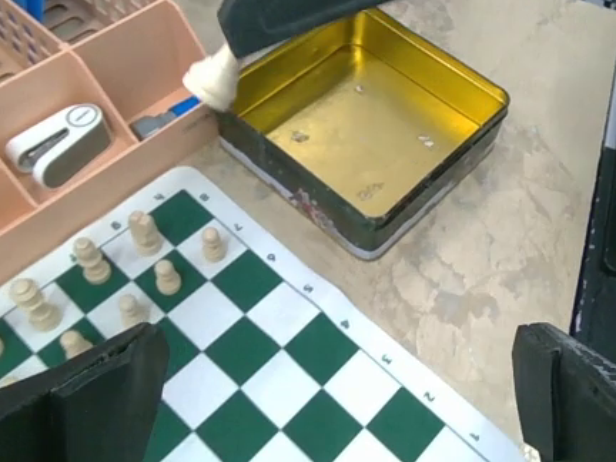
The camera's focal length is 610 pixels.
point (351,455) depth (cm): 37.0
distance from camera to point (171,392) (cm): 39.2
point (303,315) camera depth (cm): 41.9
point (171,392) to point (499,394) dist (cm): 21.0
